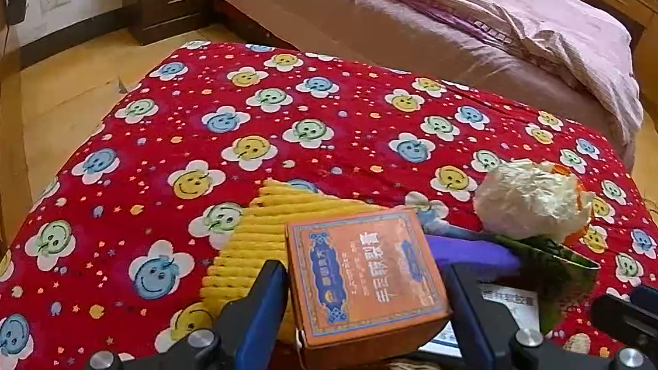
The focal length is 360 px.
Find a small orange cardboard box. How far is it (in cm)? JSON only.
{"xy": [366, 284], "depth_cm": 10.7}
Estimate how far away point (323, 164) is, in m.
0.27
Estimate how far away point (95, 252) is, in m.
0.17
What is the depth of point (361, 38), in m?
1.10
